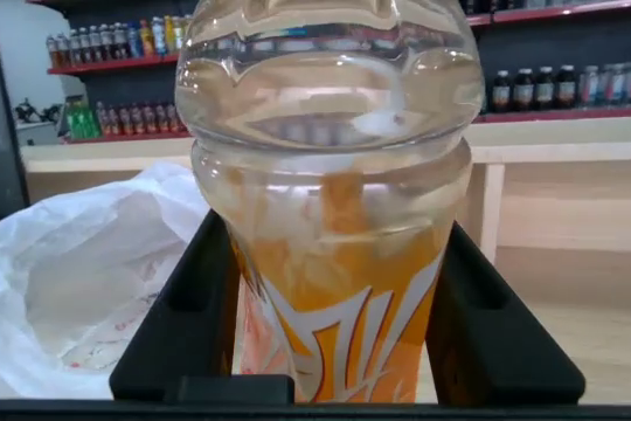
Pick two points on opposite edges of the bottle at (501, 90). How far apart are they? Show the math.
Physical size ≈ 18.4 cm
Endpoints: (501, 70), (501, 111)
Size in pixels = 111 - 70 = 41 px
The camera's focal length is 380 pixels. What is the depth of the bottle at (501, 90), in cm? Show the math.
Distance = focal length · physical size / size in pixels = 380 · 18.4 / 41 = 170.5 cm
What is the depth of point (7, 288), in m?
0.427
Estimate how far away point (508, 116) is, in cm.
163.7
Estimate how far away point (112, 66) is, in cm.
188.5
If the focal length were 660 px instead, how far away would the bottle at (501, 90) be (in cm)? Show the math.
Distance = focal length · physical size / size in pixels = 660 · 18.4 / 41 = 296.2 cm
